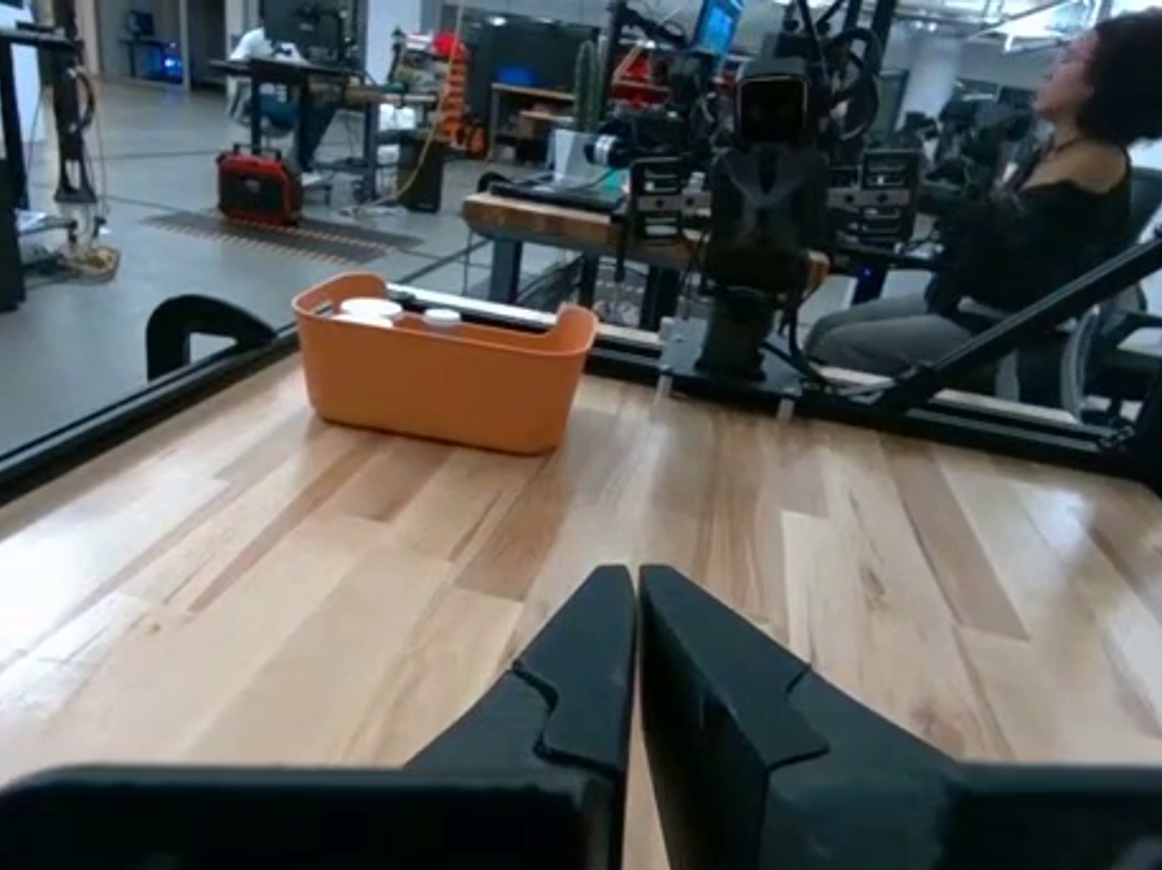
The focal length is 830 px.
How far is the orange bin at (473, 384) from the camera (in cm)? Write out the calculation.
Actual size ≈ 18.2 cm
Edge pixels: (301, 341), (577, 385)
Size in the image = √((577 - 301)² + (385 - 341)²) = 279 px
Depth = focal length × actual size / size in the image = 830 × 18.2 / 279 = 54.1 cm
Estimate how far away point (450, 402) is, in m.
0.542
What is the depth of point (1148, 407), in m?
0.667
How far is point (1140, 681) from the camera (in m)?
0.414
